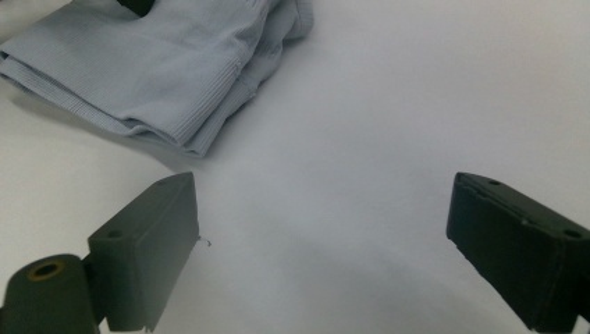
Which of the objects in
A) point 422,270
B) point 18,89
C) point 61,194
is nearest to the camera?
point 422,270

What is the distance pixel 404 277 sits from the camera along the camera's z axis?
0.124 metres

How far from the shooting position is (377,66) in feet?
0.661

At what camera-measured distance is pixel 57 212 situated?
150mm

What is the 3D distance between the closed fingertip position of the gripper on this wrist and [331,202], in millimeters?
36

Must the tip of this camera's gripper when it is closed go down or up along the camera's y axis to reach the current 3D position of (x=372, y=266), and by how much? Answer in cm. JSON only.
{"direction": "down", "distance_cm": 3.6}

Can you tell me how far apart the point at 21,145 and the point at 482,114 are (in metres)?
0.269

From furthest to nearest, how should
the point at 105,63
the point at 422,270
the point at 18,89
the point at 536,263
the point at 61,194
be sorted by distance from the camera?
the point at 18,89, the point at 105,63, the point at 61,194, the point at 422,270, the point at 536,263

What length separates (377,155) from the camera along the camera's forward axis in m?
0.160

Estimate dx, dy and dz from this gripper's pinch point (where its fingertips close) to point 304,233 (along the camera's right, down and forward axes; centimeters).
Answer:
(-0.4, 2.4, 2.5)

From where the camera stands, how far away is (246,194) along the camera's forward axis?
15.1 centimetres

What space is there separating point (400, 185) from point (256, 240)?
7.4 centimetres

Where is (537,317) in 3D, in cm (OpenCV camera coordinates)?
(5.3, 3.3, 6.5)

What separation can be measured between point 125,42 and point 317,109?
0.416 ft

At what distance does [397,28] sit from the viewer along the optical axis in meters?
0.226

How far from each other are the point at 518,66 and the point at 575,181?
0.088m

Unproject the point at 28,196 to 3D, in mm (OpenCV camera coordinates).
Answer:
(-138, 16, 156)

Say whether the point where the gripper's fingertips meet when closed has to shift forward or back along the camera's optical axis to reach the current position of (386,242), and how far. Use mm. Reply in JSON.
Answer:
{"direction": "forward", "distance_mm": 21}

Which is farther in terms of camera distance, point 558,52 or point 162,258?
point 558,52

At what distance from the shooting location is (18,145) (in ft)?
0.579

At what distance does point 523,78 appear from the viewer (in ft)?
0.617

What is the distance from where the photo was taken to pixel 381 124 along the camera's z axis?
0.172 metres

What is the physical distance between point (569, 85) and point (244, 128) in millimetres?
199

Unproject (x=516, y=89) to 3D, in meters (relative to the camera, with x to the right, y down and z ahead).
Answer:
(0.136, -0.047, 0.183)

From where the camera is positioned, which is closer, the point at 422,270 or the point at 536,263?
the point at 536,263

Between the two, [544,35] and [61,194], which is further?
[544,35]

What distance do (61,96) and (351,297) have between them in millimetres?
197
